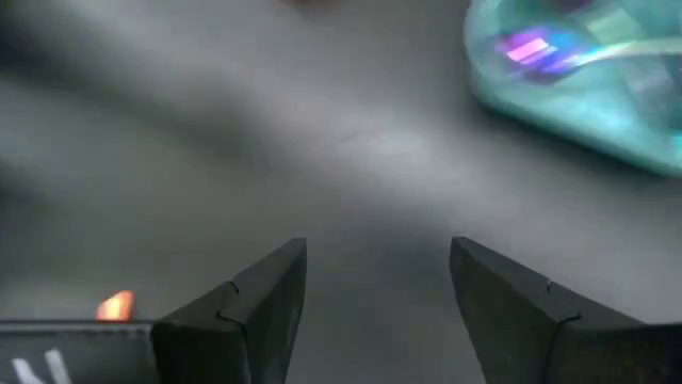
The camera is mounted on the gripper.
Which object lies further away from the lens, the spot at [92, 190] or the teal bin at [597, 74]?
Probably the spot at [92, 190].

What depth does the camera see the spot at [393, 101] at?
Its depth is about 30.2cm.

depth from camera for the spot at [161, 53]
It's 36.7cm away.

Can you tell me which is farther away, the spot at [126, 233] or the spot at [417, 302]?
the spot at [126, 233]

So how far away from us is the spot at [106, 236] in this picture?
35.6cm from the camera.

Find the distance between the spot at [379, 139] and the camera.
The depth is 30.2cm.

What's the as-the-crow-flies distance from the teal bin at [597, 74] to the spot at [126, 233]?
About 44.1cm.

